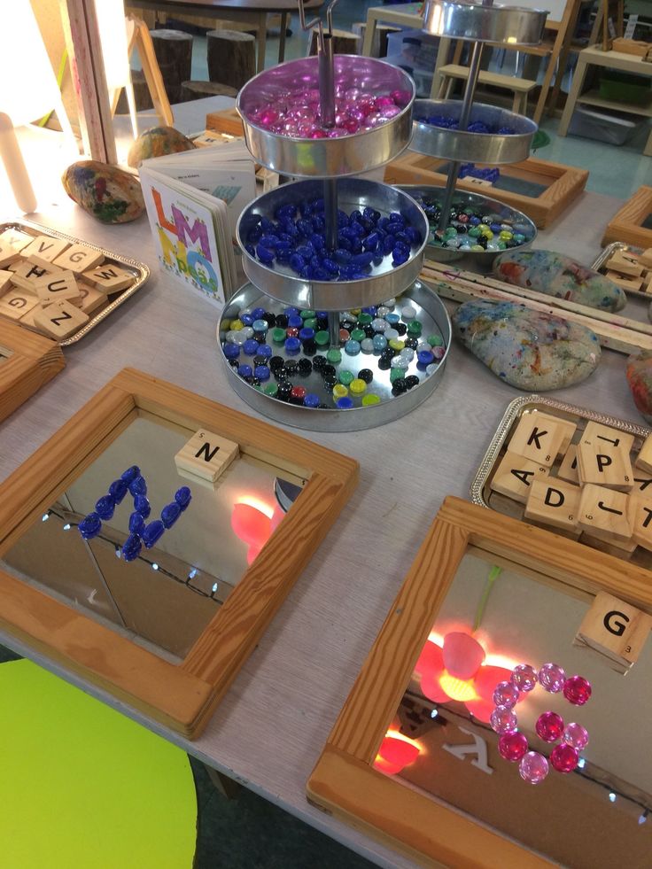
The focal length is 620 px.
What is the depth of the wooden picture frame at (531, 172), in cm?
116.9
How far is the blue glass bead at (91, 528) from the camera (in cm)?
65.1
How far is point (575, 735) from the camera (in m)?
0.536
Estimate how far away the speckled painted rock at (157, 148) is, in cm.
109.2
